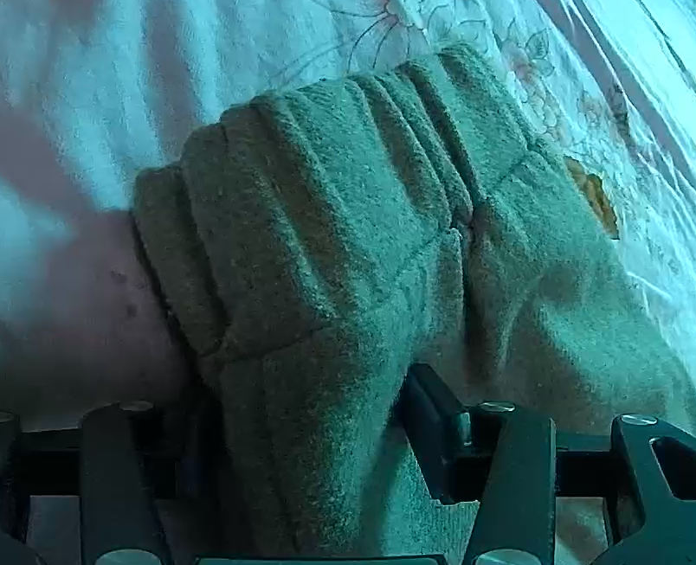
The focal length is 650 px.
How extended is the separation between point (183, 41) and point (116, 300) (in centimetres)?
8.3

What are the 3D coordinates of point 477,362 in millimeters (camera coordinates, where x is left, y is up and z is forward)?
(-37, -23, 180)

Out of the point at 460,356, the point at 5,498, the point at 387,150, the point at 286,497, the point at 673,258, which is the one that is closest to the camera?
the point at 5,498

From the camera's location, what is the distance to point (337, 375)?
0.346 ft

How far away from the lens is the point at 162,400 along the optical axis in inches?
5.38

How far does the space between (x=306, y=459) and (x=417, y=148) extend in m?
0.088

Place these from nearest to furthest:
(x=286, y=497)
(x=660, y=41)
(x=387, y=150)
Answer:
(x=286, y=497)
(x=387, y=150)
(x=660, y=41)

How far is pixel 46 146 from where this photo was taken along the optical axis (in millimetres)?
139

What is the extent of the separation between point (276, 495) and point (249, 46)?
0.471 ft

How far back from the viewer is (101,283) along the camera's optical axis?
0.448 feet

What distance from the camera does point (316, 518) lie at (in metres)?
0.098

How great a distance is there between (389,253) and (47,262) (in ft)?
0.240

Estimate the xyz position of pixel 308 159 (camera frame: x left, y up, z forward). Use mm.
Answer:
(7, 22, 115)

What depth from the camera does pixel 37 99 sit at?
0.140 m

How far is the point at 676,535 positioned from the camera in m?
0.064

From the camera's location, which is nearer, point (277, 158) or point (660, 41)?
point (277, 158)

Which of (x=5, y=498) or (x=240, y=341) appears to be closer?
(x=5, y=498)

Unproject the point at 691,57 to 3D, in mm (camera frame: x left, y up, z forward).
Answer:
(-381, 237, 609)

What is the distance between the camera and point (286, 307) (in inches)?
4.14

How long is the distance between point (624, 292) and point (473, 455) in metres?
0.161

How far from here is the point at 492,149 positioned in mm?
186

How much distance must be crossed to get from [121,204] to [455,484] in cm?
9.8

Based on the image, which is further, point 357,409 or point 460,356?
point 460,356
